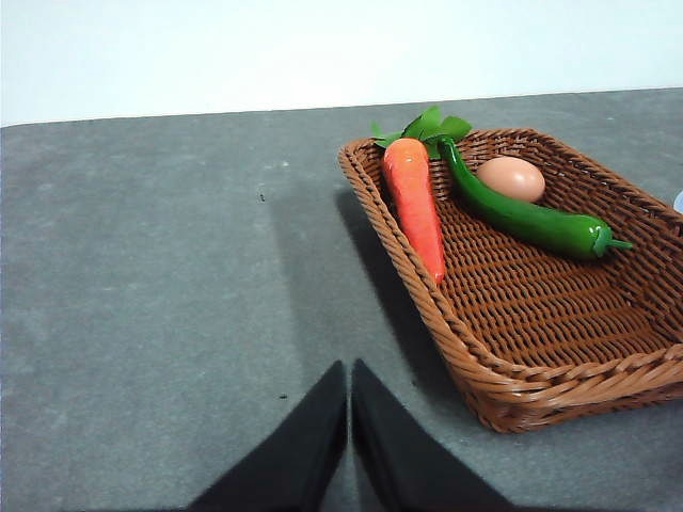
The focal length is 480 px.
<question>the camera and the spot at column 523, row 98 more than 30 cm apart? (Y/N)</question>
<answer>Y.</answer>
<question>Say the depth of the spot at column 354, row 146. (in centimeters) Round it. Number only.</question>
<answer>41</answer>
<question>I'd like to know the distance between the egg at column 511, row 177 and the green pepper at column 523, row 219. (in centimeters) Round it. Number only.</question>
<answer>5</answer>
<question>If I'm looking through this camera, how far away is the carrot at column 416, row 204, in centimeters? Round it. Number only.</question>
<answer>36</answer>
